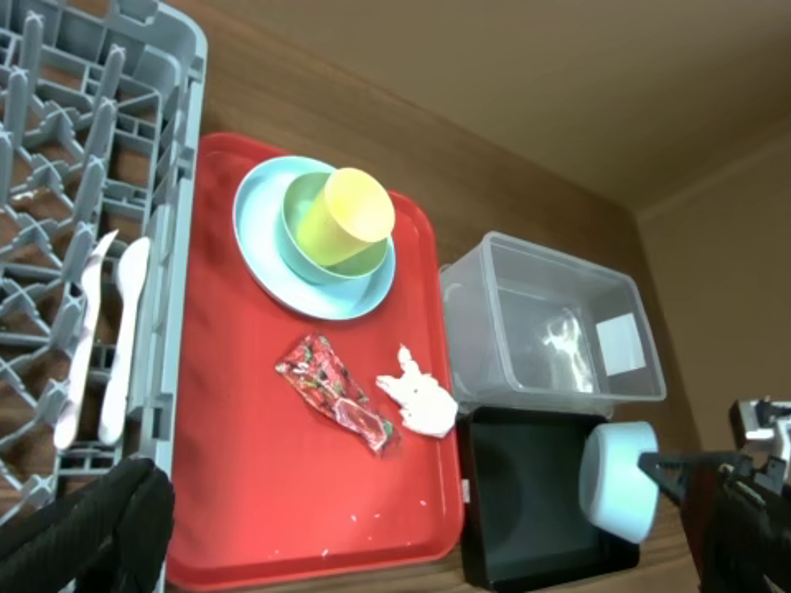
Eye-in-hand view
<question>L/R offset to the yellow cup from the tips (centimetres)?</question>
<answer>7.1 centimeters left</answer>
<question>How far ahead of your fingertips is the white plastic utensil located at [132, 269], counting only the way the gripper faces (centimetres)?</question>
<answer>29.3 centimeters</answer>
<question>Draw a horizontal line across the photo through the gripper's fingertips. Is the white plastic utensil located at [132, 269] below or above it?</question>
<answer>above</answer>
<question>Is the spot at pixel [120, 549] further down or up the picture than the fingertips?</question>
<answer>down</answer>
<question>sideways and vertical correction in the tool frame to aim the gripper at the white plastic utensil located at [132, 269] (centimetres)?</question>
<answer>21.9 centimeters left, 8.3 centimeters down</answer>
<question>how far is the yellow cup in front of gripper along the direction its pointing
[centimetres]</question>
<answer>39.1 centimeters</answer>
